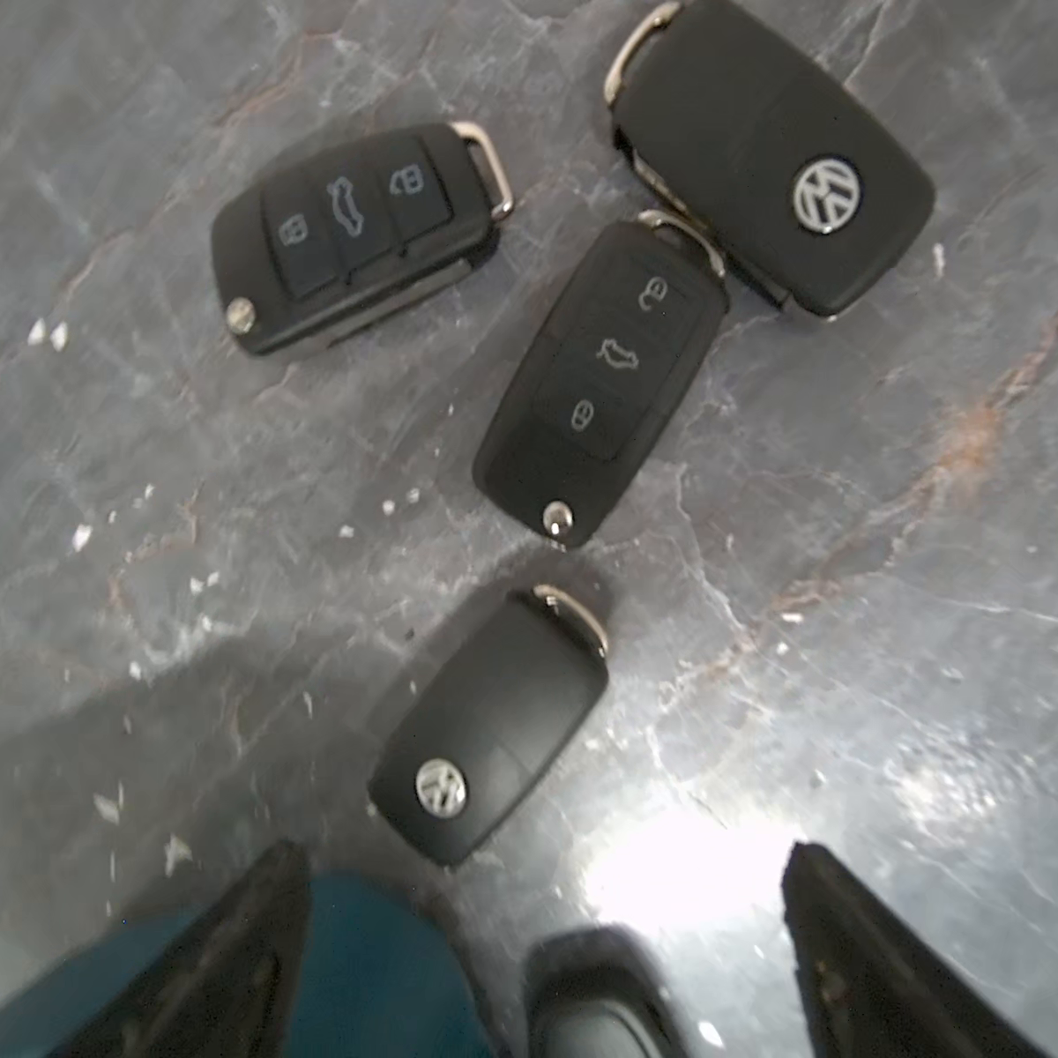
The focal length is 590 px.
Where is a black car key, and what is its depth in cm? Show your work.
Position in the image: (360, 229)
Edge pixels: (220, 296), (500, 163)
Size in the image = sqrt((500 - 220)^2 + (296 - 163)^2) = 310 px
Physical size: about 6.8 cm
Distance = focal length * physical size / size in the image = 590 * 6.8 / 310 = 12.9 cm
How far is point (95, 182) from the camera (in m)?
0.154
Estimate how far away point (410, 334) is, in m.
0.146
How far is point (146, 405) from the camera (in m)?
0.159
